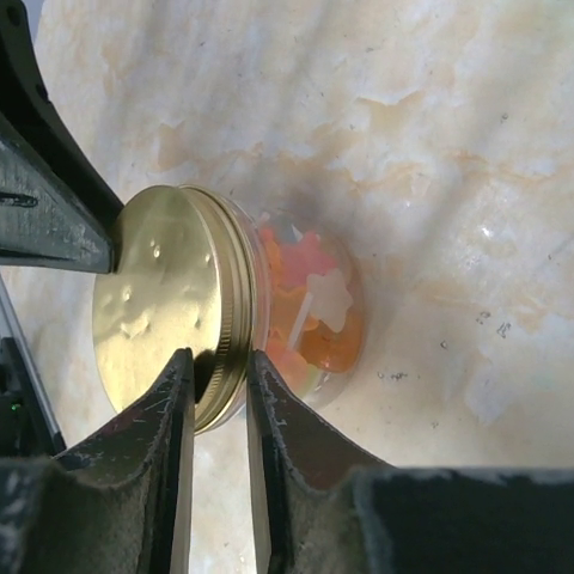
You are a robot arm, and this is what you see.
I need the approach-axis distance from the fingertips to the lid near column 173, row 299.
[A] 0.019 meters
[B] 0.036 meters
[A]
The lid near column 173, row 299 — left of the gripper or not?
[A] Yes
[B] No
[A]
